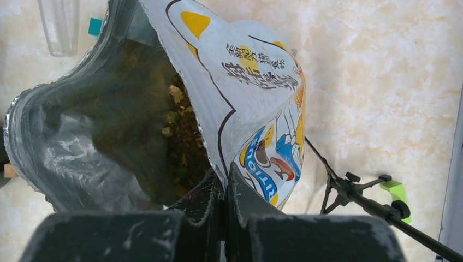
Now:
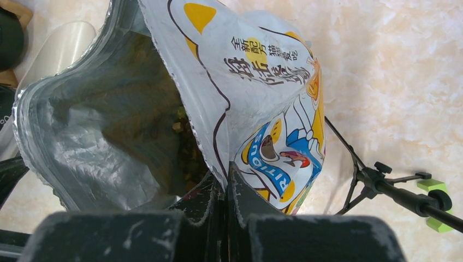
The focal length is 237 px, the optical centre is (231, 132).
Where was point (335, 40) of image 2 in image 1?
[306, 59]
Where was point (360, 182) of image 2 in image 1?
[333, 189]
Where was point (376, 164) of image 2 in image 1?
[347, 174]
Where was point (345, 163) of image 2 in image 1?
[319, 172]
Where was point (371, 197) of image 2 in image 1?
[344, 205]
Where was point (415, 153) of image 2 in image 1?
[378, 158]
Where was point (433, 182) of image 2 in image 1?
[393, 183]
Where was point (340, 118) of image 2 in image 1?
[313, 131]
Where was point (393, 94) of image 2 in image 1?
[358, 107]
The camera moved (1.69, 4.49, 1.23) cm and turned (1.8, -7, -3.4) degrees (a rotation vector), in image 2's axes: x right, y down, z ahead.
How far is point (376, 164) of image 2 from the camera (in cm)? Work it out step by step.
Same point in image 1: (347, 174)
Lens distortion: small
With the camera's turn undone = (347, 174) rotated by (-1.8, 7, 3.4) degrees = (383, 193)
Disparity in y = 193 - 164 = 29 px
Pixels from centre = 193 - 132 = 61 px
Depth = (focal length * move down - pixels from centre * move ahead) / disparity = (237 * 4.49 - 61 * 1.23) / 29 = (1064.13 - 75.03) / 29 = 989.1 / 29 = 34.1 cm
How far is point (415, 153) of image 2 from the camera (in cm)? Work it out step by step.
Same point in image 1: (378, 158)
Lens distortion: small
With the camera's turn undone = (378, 158) rotated by (-1.8, 7, 3.4) degrees = (420, 179)
Disparity in y = 179 - 153 = 26 px
Pixels from centre = 179 - 132 = 47 px
Depth = (focal length * move down - pixels from centre * move ahead) / disparity = (237 * 4.49 - 47 * 1.23) / 26 = (1064.13 - 57.81) / 26 = 1006.32 / 26 = 38.7 cm
